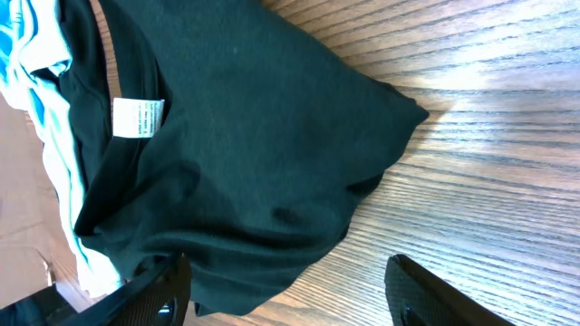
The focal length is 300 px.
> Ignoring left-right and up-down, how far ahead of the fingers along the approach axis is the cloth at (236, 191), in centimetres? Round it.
6 centimetres
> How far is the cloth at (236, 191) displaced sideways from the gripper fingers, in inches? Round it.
left by 1 inch
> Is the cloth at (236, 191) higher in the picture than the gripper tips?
yes
